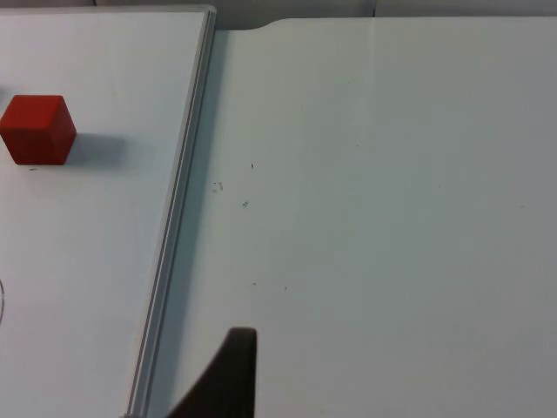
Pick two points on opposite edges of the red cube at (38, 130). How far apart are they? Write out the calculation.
Actual size: about 6.6 cm
Endpoints: (38, 96), (38, 164)
Size in the image = 164 - 96 = 68 px
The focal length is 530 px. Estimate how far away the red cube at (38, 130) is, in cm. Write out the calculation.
Depth = focal length * actual size / size in the image = 530 * 6.6 / 68 = 51.4 cm
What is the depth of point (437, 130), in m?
0.573
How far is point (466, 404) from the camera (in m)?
0.382
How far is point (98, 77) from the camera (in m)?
0.639
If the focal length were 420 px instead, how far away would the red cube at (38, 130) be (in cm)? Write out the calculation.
Depth = focal length * actual size / size in the image = 420 * 6.6 / 68 = 40.8 cm
